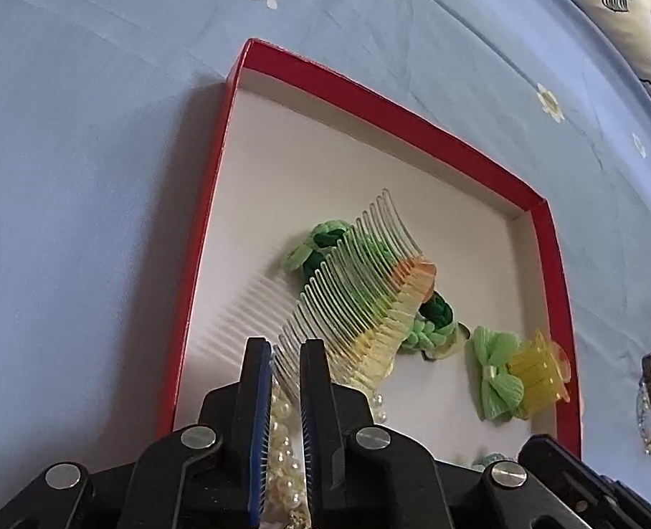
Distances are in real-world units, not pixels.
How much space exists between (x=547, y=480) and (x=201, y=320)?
0.513ft

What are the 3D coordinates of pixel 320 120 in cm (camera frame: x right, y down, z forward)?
(-0.2, -6.9, 20.5)

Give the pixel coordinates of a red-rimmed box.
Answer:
(211, 199)

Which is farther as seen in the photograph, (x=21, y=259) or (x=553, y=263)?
(x=553, y=263)

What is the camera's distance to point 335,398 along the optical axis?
0.10 m

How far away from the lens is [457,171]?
0.24 meters

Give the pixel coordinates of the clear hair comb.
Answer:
(357, 285)

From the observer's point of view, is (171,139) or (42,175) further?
(171,139)

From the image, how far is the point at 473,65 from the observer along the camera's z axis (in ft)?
1.05

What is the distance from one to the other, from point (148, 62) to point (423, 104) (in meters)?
0.17

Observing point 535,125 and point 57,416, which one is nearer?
point 57,416

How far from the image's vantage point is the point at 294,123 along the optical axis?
0.20 meters

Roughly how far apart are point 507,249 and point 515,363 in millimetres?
86

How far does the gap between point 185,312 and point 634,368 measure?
0.40 metres

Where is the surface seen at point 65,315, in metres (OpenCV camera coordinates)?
(-0.080, 0.017, 0.119)

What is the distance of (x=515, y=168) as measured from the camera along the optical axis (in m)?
0.30

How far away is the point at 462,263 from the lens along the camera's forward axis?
22.9 cm

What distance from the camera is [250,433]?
0.269 feet

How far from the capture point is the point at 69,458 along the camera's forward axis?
10.6cm
